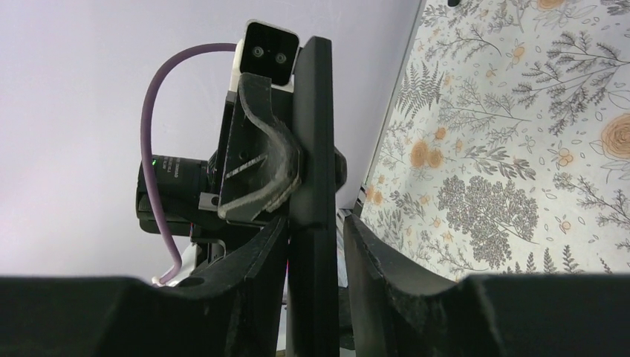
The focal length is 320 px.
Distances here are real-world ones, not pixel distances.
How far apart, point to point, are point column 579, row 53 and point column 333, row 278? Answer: My estimate is 35.7 centimeters.
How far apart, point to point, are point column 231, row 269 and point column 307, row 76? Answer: My estimate is 10.3 centimeters.
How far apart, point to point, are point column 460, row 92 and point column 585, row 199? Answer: My estimate is 22.1 centimeters.
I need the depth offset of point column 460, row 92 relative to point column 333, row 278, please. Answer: 34.3 centimeters behind.
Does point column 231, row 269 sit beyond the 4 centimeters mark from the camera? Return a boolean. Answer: True
